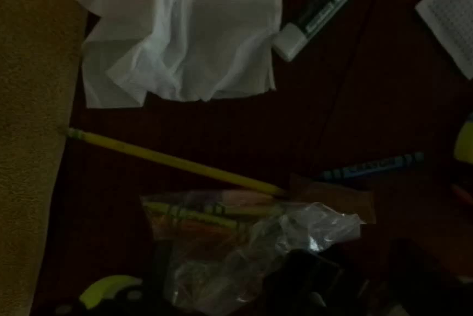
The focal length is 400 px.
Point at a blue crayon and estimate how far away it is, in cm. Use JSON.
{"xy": [405, 161], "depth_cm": 29.0}
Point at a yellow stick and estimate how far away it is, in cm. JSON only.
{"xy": [98, 140], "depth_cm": 29.2}
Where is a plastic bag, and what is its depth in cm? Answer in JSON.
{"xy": [235, 229], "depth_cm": 28.8}
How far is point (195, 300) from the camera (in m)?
0.271
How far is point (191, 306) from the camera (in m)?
0.271
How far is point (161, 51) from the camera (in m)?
0.258
